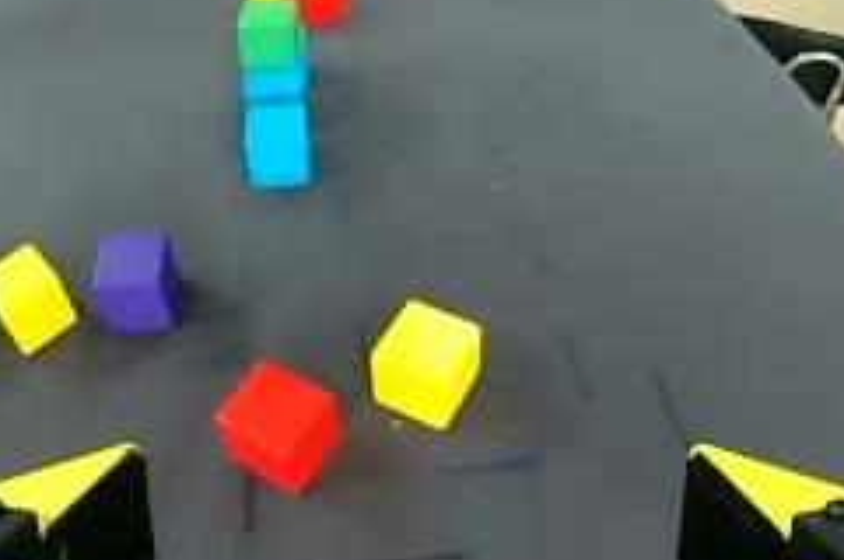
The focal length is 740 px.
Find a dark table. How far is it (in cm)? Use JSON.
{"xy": [702, 190], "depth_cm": 36.8}
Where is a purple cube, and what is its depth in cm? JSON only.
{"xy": [134, 278], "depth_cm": 28.0}
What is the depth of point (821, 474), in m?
0.245
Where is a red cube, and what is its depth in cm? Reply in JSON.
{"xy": [278, 421], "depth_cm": 23.4}
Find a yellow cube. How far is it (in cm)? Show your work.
Pixel: (425, 365)
Opposite edges: (400, 416), (451, 312)
Apparent size = sqrt((451 - 400)^2 + (416 - 312)^2) = 116 px
Real size ≈ 4.3 cm
Distance from the camera = focal length * real size / apparent size = 740 * 4.3 / 116 = 27.4 cm
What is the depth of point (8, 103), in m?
0.430
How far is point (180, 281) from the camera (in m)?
0.313
